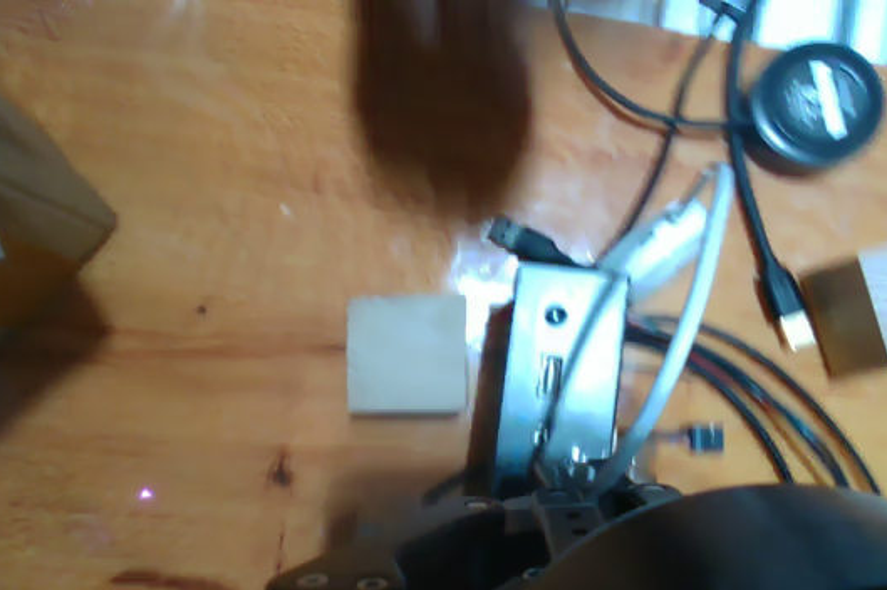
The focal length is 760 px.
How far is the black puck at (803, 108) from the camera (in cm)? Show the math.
Real span ~ 5.3 cm
Endpoints: (750, 108), (882, 108)
Span in pixels = 882 - 750 = 132 px
Distance = focal length * real span / span in pixels = 760 * 5.3 / 132 = 30.5 cm
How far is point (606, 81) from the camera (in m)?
0.35
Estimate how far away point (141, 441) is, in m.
0.34
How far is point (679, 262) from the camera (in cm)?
32.4
